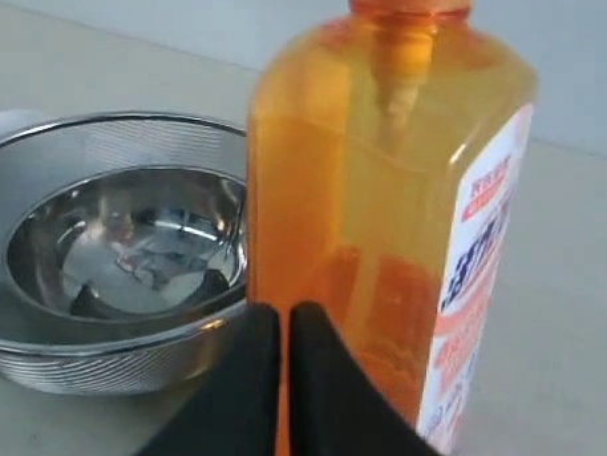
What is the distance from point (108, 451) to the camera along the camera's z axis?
0.323 metres

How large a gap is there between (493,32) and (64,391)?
1.443 ft

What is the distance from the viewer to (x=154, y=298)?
0.350 metres

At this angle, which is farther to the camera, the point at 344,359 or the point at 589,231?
the point at 589,231

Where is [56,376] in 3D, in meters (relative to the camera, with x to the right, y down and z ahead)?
(-0.105, 0.063, 0.285)

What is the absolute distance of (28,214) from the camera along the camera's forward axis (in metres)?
0.351

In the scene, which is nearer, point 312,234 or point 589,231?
point 312,234

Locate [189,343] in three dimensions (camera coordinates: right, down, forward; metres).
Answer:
(-0.049, 0.049, 0.285)

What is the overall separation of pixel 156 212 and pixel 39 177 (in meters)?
0.091

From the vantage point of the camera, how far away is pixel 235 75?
686mm

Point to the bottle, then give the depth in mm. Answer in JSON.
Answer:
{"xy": [392, 188], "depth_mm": 194}

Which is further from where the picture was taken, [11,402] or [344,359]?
[11,402]

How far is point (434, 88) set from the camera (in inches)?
7.60

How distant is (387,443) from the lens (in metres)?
0.075

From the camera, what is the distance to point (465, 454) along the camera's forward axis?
32.9 cm

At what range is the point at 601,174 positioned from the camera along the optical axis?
540mm

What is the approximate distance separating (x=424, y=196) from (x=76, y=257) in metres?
0.231

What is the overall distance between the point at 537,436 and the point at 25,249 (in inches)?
10.77
